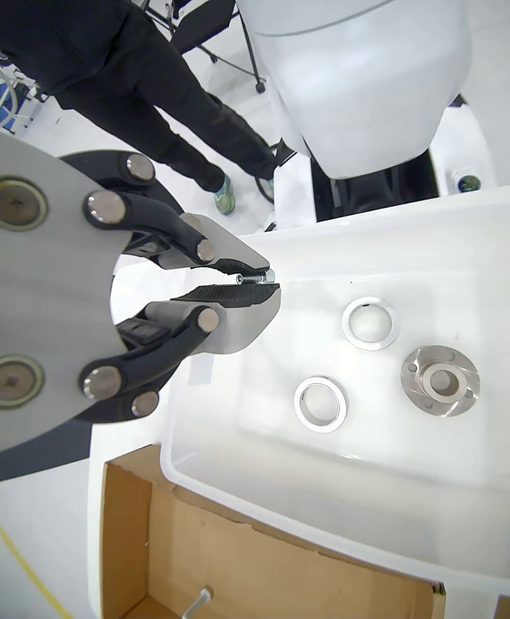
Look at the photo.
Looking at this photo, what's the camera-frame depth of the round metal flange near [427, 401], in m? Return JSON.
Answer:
{"answer_m": 0.176}
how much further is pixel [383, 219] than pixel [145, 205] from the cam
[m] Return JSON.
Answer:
{"answer_m": 0.087}
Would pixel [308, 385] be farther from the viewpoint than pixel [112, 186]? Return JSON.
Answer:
{"answer": true}
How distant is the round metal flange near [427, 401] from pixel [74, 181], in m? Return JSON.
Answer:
{"answer_m": 0.240}
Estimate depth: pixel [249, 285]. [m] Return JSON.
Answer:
{"answer_m": 0.124}
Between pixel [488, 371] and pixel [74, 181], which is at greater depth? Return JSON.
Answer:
{"answer": "pixel [488, 371]"}
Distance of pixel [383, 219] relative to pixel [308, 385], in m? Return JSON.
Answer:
{"answer_m": 0.158}
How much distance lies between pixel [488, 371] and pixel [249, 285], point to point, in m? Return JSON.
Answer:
{"answer_m": 0.203}
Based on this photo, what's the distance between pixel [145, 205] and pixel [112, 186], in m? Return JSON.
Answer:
{"answer_m": 0.012}
